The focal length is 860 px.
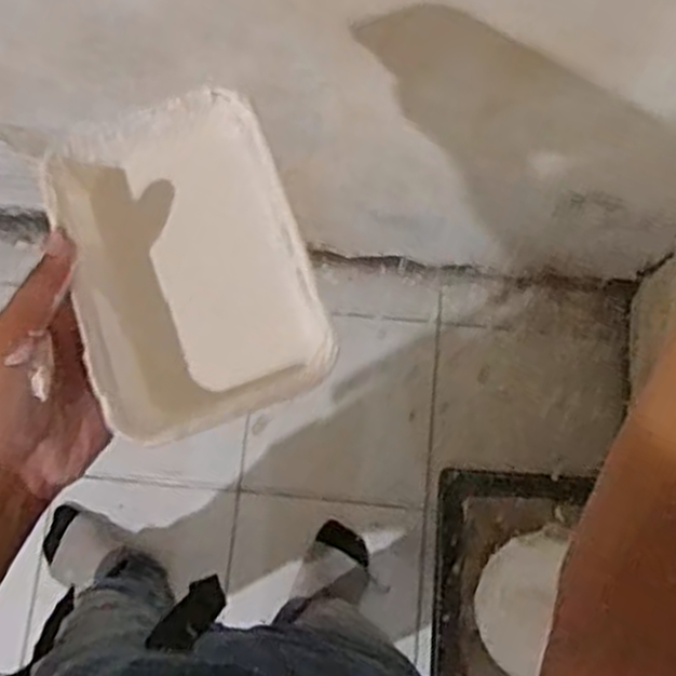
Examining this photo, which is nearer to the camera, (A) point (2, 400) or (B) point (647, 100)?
(A) point (2, 400)

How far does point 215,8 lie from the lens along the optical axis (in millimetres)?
656

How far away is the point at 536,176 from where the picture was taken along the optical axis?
37.78 inches

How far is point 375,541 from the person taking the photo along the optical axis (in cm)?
142.1

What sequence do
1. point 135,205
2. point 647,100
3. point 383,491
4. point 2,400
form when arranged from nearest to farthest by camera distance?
point 2,400, point 135,205, point 647,100, point 383,491

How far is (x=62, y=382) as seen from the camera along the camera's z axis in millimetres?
441

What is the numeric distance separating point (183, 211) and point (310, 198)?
666 mm

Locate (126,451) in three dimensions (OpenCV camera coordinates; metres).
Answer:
(-0.344, 0.181, 1.444)

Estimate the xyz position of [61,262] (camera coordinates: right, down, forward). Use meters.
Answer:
(-0.136, -0.038, 0.424)

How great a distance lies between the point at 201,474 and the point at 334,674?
2.997 feet

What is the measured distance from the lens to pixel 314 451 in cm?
144.8

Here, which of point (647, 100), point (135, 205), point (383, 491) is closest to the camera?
point (135, 205)

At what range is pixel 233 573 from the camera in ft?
4.712

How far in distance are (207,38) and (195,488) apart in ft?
3.001

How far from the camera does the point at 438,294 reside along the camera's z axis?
1.460m

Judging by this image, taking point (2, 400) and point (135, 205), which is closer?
point (2, 400)

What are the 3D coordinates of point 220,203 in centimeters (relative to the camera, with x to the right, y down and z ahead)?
(-6.4, -7.4, 46.4)

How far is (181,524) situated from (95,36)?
0.921m

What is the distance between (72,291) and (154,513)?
107.0 centimetres

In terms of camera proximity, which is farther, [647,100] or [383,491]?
[383,491]

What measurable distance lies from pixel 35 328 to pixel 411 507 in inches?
41.97

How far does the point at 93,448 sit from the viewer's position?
46.0 cm

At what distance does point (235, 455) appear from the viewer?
1457 mm
